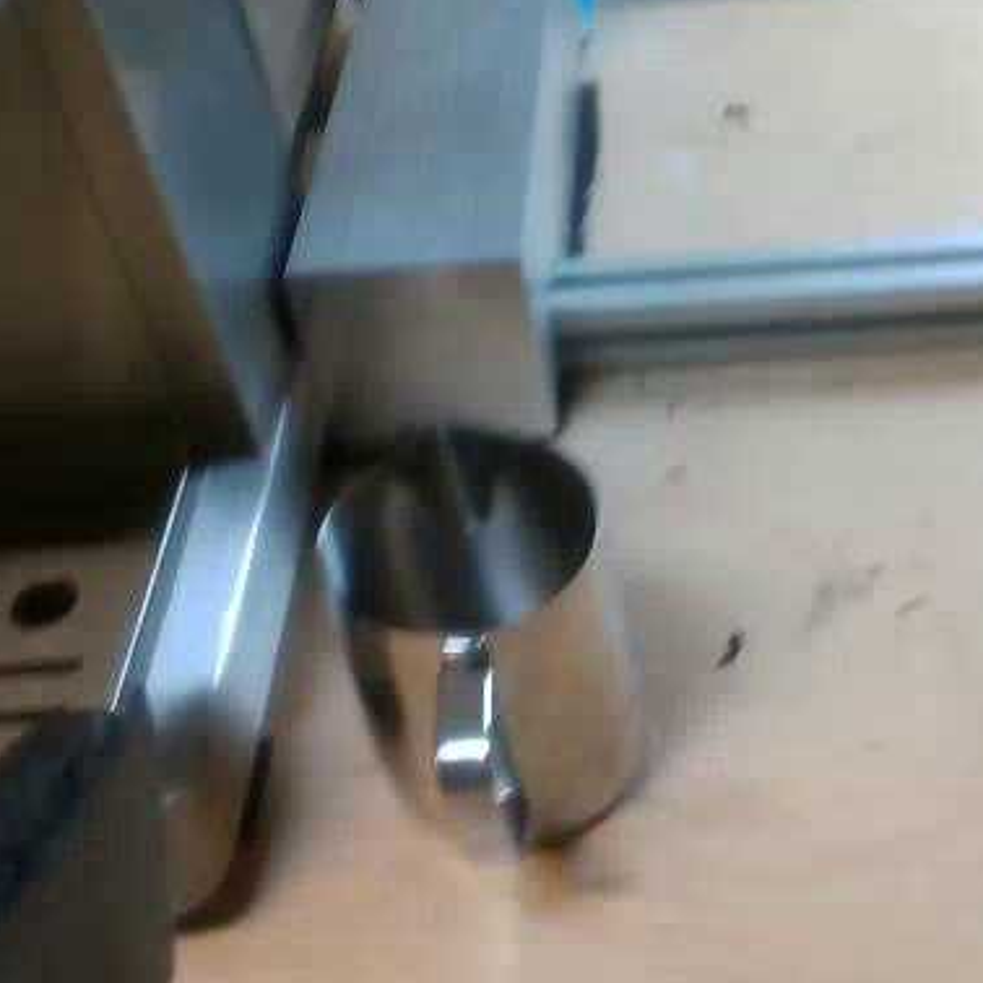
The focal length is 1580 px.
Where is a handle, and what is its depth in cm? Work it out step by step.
Location: (477, 781)
Opposite edges: (446, 641), (489, 823)
Span in the image = √((489 - 446)² + (823 - 641)²) = 187 px
Physical span ≈ 4.3 cm
Distance from the camera = focal length × physical span / span in the image = 1580 × 4.3 / 187 = 36.3 cm
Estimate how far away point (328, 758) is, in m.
0.461
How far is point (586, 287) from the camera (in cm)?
56.1
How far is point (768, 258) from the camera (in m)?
0.562
